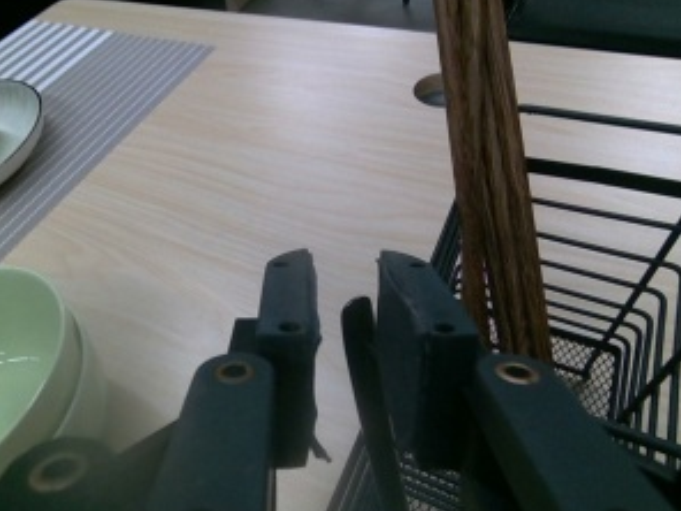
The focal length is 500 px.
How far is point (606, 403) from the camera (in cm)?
23.6
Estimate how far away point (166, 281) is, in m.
0.338
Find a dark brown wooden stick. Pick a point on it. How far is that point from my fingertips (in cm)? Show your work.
Where the fingertips would meet: at (339, 290), depth ~ 11.2 cm
Dark brown wooden stick: at (502, 298), depth ~ 17.2 cm
Forward = object depth - fingertip depth = 17.2 - 11.2 = 6.0 cm
Right of the fingertips ~ 6.1 cm
Down from the fingertips ~ 0.6 cm
Straight-line distance = sqrt(forward**2 + right**2 + down**2) = sqrt(6.0**2 + 6.1**2 + 0.6**2) = 8.6 cm
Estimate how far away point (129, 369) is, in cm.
30.0
